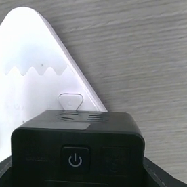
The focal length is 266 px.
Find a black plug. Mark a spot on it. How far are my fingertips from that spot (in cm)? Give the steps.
Where the fingertips would meet: pixel (79, 164), depth: about 14.9 cm
Black plug: pixel (78, 177), depth: about 11.6 cm
Forward = object depth - fingertip depth = 11.6 - 14.9 = -3.3 cm
Right of the fingertips: about 0.0 cm
Down from the fingertips: about 0.1 cm
Distance = sqrt(forward^2 + right^2 + down^2) = sqrt((-3.3)^2 + 0.0^2 + 0.1^2) = 3.3 cm
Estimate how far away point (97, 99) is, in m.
0.185
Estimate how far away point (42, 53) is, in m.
0.170
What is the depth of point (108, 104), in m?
0.212
